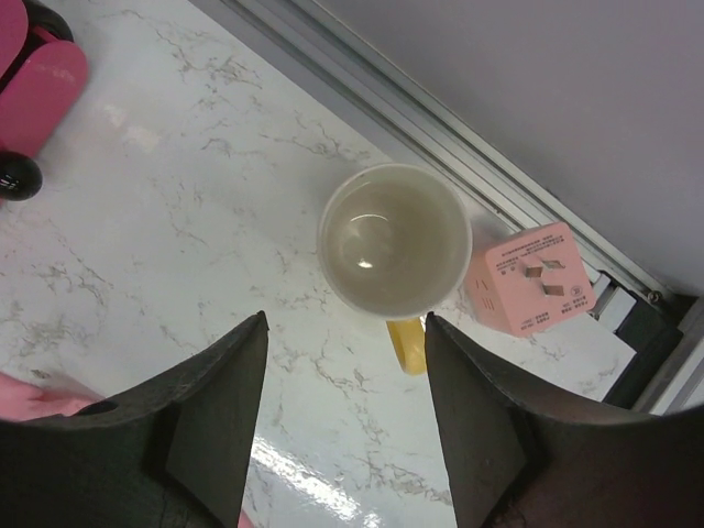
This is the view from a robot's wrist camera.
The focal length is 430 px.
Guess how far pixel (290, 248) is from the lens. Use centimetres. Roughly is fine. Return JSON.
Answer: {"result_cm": 32}
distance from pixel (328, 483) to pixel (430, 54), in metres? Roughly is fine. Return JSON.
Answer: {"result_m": 0.32}
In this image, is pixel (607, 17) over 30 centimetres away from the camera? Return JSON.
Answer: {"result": false}
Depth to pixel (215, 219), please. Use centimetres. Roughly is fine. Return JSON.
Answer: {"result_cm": 31}
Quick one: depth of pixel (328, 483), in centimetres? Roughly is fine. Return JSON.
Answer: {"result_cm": 32}
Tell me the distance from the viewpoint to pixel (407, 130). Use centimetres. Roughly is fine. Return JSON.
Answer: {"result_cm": 34}
